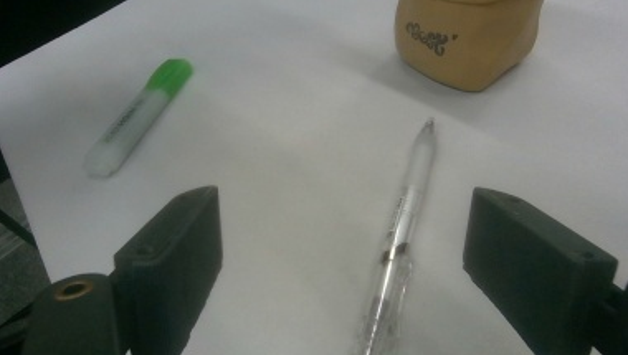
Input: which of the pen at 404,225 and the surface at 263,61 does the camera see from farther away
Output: The surface at 263,61.
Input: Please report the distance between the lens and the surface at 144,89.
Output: 28.4 centimeters.
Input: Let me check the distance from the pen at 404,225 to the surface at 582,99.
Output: 13.2 centimeters.
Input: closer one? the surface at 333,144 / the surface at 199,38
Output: The surface at 333,144.
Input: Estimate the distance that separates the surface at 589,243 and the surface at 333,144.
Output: 16.2 centimeters.
